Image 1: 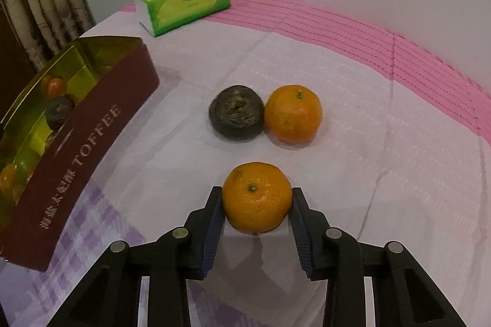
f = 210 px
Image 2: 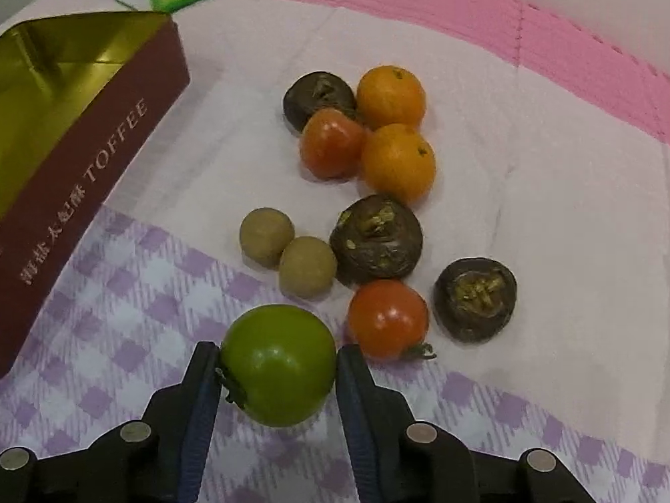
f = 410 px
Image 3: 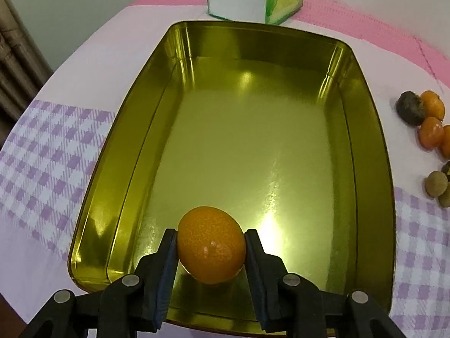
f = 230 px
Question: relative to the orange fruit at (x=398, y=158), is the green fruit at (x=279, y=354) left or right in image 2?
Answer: left

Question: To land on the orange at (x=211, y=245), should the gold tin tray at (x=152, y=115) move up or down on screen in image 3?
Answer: down

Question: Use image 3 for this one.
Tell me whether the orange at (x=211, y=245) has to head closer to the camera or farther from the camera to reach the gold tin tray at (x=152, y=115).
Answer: farther

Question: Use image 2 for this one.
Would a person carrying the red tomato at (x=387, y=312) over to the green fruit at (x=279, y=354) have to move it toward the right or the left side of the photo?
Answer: left

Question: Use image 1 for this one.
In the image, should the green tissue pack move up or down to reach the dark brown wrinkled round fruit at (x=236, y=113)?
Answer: down

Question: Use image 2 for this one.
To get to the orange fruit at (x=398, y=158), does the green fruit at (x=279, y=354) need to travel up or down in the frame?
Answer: up

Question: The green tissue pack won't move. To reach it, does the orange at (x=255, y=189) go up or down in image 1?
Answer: up

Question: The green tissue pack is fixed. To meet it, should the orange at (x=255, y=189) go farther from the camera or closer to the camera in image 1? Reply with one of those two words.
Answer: farther

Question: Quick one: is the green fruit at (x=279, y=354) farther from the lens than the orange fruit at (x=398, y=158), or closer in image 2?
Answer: closer

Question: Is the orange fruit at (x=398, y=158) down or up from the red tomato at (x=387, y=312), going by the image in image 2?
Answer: up

